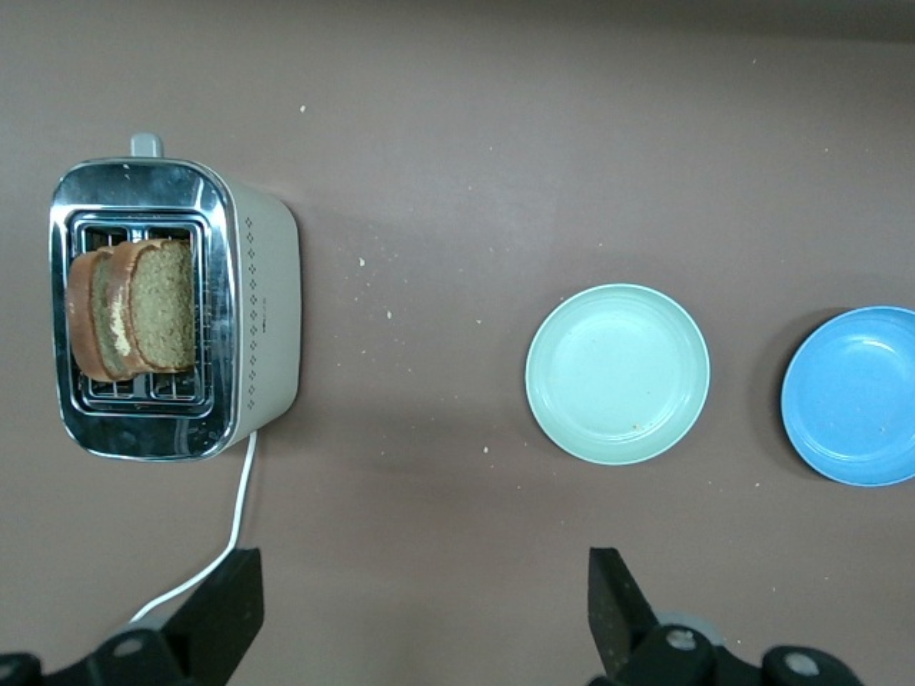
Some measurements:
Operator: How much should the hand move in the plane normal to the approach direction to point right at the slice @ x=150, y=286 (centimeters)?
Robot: The alignment correction needed for the slice @ x=150, y=286 in the gripper's own frame is 23.0 cm left and 8.7 cm up.
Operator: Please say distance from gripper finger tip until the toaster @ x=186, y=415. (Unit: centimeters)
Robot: The fingertips are 36.3 cm from the toaster @ x=186, y=415.
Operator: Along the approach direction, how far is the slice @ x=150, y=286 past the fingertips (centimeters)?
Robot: 26.7 cm from the fingertips.
